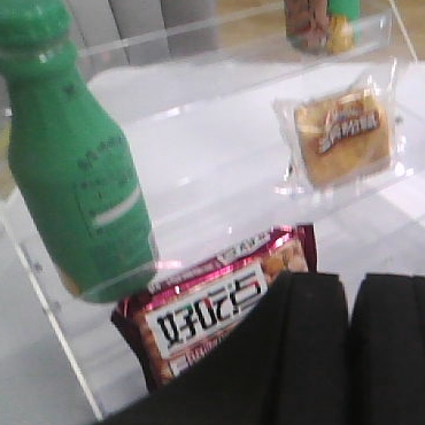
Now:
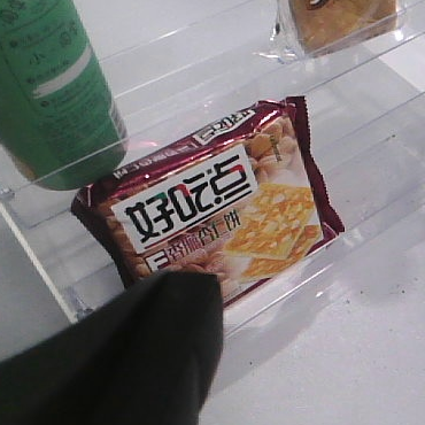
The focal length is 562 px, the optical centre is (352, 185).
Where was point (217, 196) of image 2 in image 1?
[235, 308]
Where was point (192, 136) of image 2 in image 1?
[216, 256]
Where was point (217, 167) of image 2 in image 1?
[237, 282]
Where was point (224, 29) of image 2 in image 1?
[242, 168]
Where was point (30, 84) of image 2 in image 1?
[91, 215]
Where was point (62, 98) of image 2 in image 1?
[114, 226]
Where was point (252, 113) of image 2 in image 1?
[267, 237]
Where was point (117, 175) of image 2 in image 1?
[151, 289]
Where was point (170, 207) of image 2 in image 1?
[194, 317]
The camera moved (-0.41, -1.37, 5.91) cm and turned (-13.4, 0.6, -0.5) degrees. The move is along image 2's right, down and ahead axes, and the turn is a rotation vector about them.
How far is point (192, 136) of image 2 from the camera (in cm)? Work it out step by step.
Same point in image 1: (216, 256)
Lens distortion: small
Corrected for the turn = (216, 256) rotated by (13.4, -0.6, 0.5) degrees = (210, 123)
Disparity in x = 210 - 192 = 18 px
Pixels from centre = 210 - 352 = -142 px
Depth = (focal length · move right - pixels from centre · move ahead) / disparity = (562 · (-0.41) - (-142) · 5.91) / 18 = (-230.42 - (-839.22)) / 18 = 608.8 / 18 = 33.8 cm
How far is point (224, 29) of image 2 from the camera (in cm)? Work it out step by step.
Same point in image 1: (242, 168)
Lens distortion: small
Corrected for the turn = (242, 168) rotated by (13.4, -0.6, 0.5) degrees = (233, 32)
Disparity in x = 233 - 224 = 9 px, too small to triangulate
Depth by eye ≈ 60.3 cm
